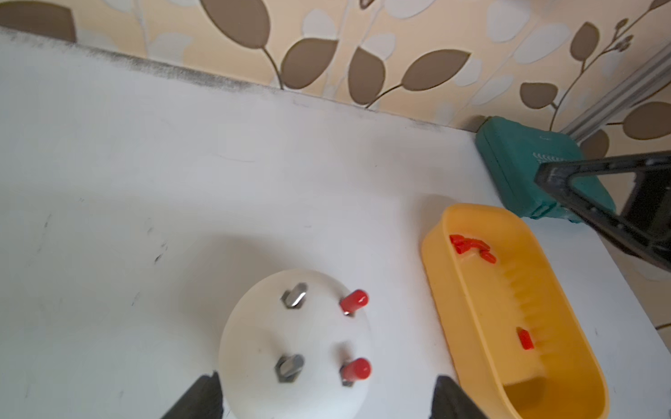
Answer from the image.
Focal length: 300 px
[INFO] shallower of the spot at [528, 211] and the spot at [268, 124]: spot at [268, 124]
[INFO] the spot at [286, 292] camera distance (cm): 20
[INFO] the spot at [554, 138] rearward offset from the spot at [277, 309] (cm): 45
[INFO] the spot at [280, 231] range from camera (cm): 35
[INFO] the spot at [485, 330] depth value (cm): 39
